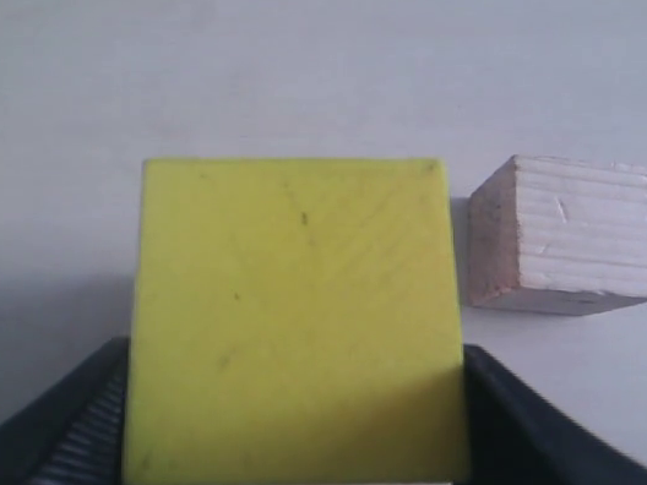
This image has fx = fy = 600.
Question: Is point [603, 103] nearer to the camera than point [3, 439], or the other way round?
Answer: Point [3, 439]

Question: How far from the camera would you say point [170, 132] is (centimeters)?
Answer: Approx. 26.2cm

Question: What's the range from the camera to point [440, 92] (centimeters)?
Answer: Approx. 28.0cm

Question: Of point [284, 241] and point [261, 45], which sits deeper in the scene?
Answer: Point [261, 45]

Question: Estimate the distance between the camera and point [545, 81]. Give it in centimeters.
Answer: Approx. 28.6cm

Question: Roughly how far is point [545, 81] from point [261, 45] in the actual scene (centimeters)?
Answer: Approx. 13.3cm

Question: From point [284, 241], how far is point [170, 132] (centimeters)?
Answer: Approx. 17.7cm

